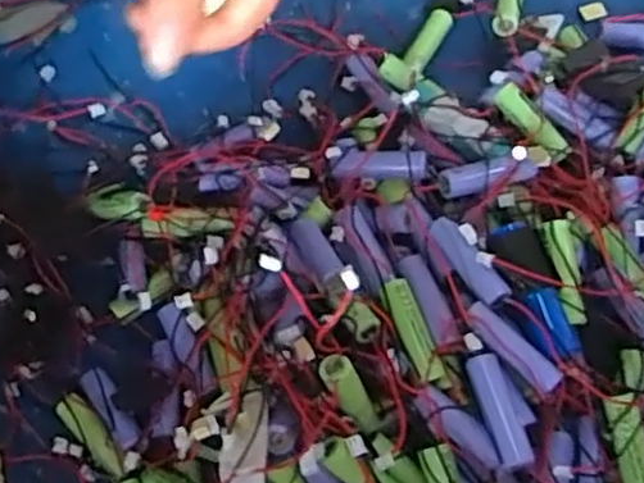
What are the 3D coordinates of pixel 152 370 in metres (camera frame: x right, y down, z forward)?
(-0.084, 0.064, 0.416)

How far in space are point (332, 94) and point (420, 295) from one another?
16.2 cm

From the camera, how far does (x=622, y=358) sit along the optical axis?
1.371 feet

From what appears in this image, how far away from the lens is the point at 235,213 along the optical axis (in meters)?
0.427

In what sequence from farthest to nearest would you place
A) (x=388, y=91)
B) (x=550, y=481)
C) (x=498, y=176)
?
(x=388, y=91), (x=498, y=176), (x=550, y=481)

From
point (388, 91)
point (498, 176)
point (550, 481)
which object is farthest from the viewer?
point (388, 91)

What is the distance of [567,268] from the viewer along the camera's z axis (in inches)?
15.71

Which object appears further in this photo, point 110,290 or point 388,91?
point 388,91

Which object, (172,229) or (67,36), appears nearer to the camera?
(172,229)

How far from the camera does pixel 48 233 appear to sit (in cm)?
43.8

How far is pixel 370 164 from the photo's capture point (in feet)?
1.468

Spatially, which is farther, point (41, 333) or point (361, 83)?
point (361, 83)

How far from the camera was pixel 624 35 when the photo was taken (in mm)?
524

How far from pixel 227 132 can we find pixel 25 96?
124 mm

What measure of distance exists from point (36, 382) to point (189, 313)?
8.5 centimetres

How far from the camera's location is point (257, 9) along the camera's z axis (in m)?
0.347

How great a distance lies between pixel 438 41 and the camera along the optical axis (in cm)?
51.4

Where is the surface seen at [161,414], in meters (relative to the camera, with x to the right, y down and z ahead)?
(-0.077, 0.083, 0.402)

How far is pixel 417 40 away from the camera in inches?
20.12

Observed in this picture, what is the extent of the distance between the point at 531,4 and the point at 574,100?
0.102 meters

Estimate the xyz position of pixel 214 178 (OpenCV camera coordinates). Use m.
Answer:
(-0.055, -0.032, 0.435)

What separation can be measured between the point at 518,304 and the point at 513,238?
31mm
